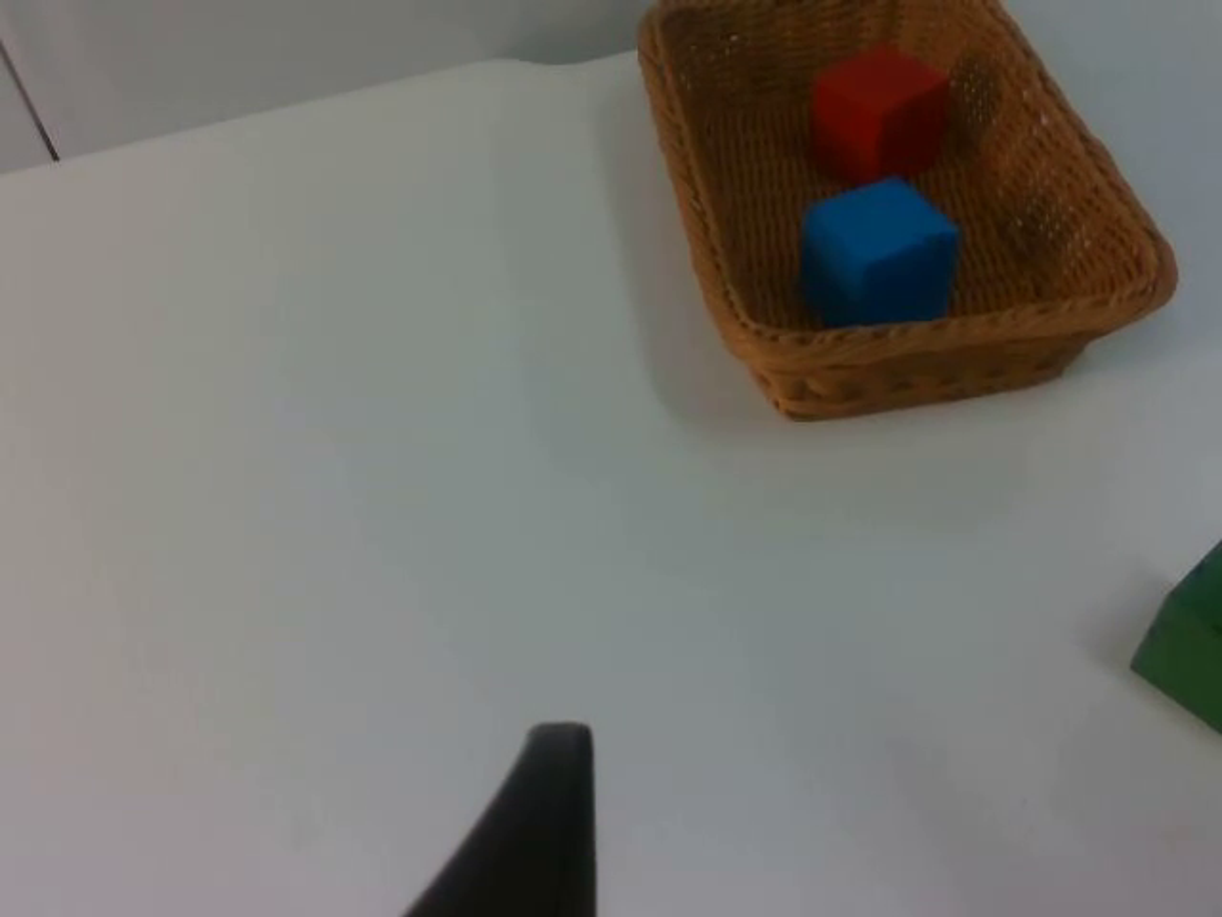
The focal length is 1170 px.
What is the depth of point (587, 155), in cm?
67.0
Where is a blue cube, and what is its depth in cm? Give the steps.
Position in the image: (881, 253)
Opposite edges: (802, 252), (957, 252)
Size in the image = 957 - 802 = 155 px
Real size ~ 6.8 cm
Distance = focal length * real size / size in the image = 1170 * 6.8 / 155 = 51.3 cm
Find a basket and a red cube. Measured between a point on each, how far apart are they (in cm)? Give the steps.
Basket: at (1062, 258), depth ~ 55.0 cm
Red cube: at (881, 106), depth ~ 58.1 cm
Offset in the image plane ~ 11.2 cm
Depth offset = 58.1 - 55.0 = 3.1 cm
Straight-line distance = sqrt(offset in the image plane**2 + depth offset**2) = sqrt(11.2**2 + 3.1**2) = 11.6 cm
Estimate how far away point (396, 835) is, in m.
0.413
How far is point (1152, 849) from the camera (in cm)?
39.9
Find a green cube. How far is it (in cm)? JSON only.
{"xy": [1177, 658], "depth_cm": 41.8}
